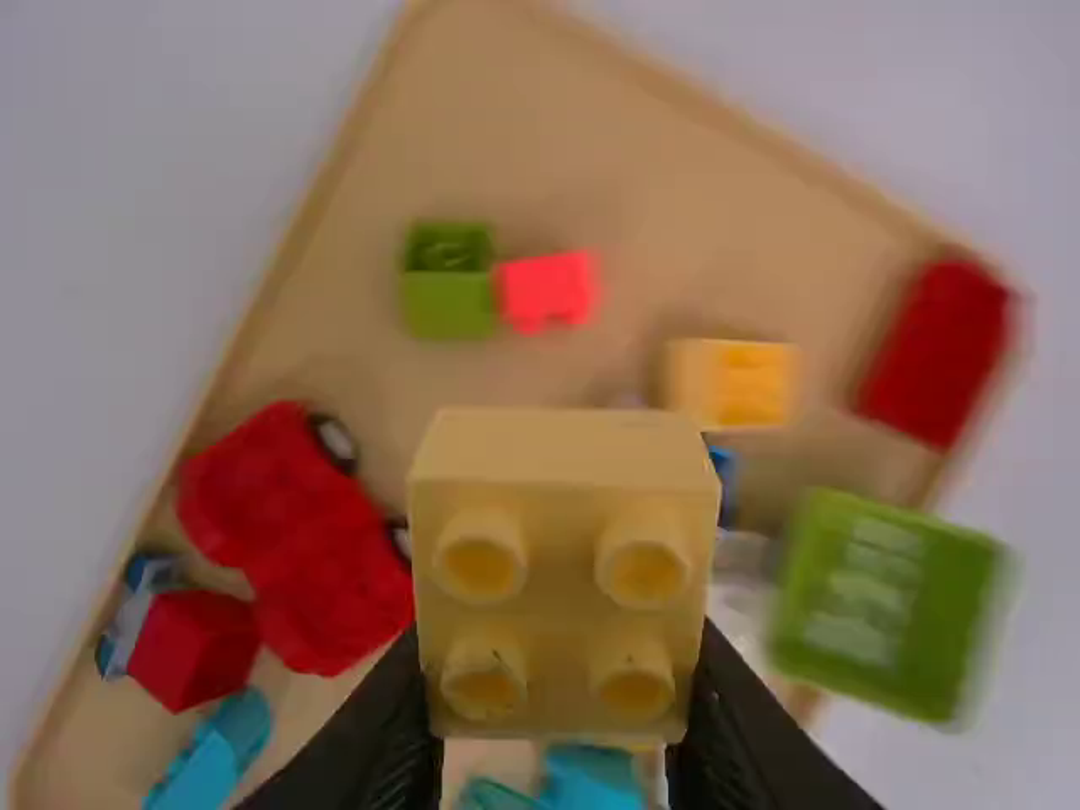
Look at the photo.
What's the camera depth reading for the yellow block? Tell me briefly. From the viewpoint of this photo, the yellow block is 3 inches away.
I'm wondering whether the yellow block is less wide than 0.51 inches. No
